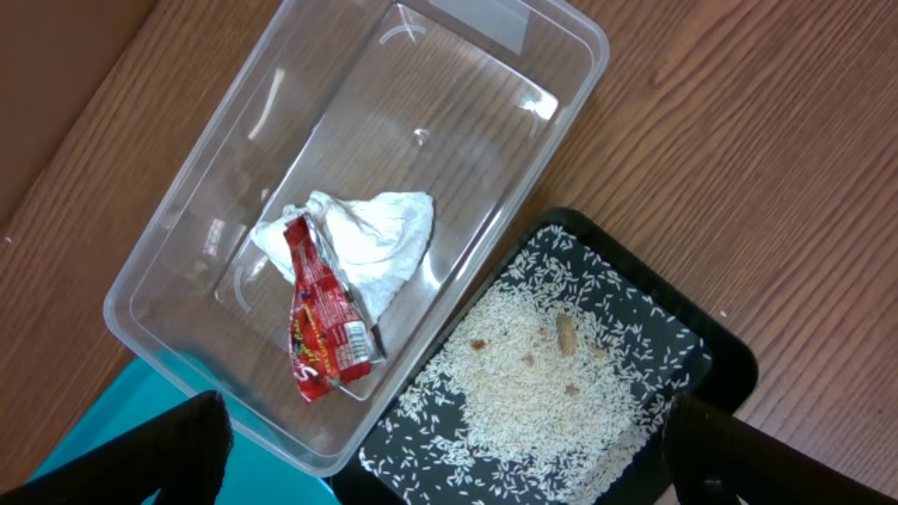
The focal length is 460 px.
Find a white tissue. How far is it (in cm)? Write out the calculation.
Position in the image: (375, 230)
Endpoints: (289, 204), (415, 265)
Apparent size = √((415 - 289)² + (265 - 204)²) = 140 px
True size ≈ 11.3 cm
Distance = focal length × true size / apparent size = 460 × 11.3 / 140 = 37.1 cm
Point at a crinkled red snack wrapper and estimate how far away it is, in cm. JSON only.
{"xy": [331, 342], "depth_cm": 34.2}
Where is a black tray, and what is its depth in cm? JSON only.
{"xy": [724, 386], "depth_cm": 32.2}
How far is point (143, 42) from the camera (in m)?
0.391
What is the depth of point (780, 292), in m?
0.339
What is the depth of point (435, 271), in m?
0.365
